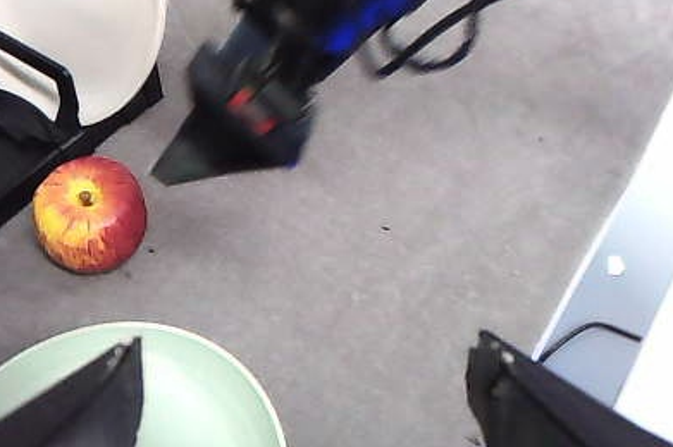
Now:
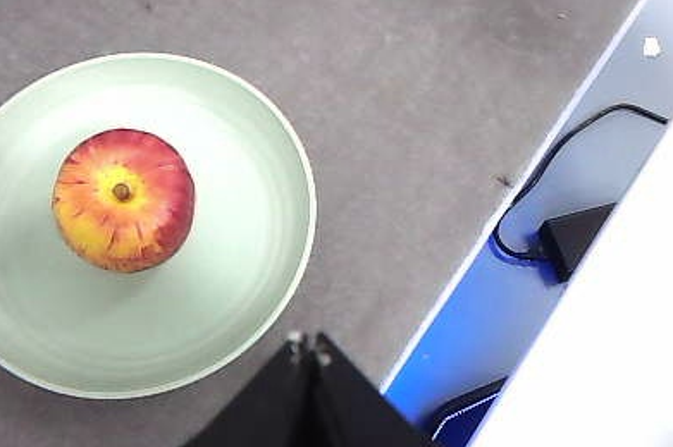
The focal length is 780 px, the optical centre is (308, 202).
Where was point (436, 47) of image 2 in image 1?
[400, 305]
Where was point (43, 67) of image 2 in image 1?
[24, 338]
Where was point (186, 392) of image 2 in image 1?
out of view
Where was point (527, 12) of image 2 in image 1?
[483, 270]
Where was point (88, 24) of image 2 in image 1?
[70, 293]
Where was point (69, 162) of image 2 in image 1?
out of view
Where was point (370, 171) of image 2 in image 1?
[342, 433]
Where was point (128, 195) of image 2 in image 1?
out of view
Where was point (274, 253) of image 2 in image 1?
out of view
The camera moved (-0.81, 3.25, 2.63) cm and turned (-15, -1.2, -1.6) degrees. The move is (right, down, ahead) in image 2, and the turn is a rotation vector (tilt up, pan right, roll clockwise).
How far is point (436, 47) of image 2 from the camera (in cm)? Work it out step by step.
Same point in image 1: (400, 305)
Lens distortion: small
Without the rotation = (400, 305) rotated by (15, 1.2, 1.6) degrees = (417, 102)
Shift in y = 102 − 47 = 55 px
Pixels from centre = 102 − 202 = -100 px
Depth = (focal length × move down − pixels from centre × move ahead) ÷ shift = (780 × 3.25 − (-100) × 2.63) ÷ 55 = (2535 − (-263)) ÷ 55 = 2798 ÷ 55 = 50.9 cm
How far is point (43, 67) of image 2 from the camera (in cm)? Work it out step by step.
Same point in image 1: (24, 338)
Lens distortion: small
Without the rotation = (24, 338) rotated by (15, 1.2, 1.6) degrees = (44, 124)
Shift in y = 124 − 67 = 57 px
Pixels from centre = 124 − 202 = -78 px
Depth = (focal length × move down − pixels from centre × move ahead) ÷ shift = (780 × 3.25 − (-78) × 2.63) ÷ 57 = (2535 − (-205.14)) ÷ 57 = 2740.14 ÷ 57 = 48.1 cm
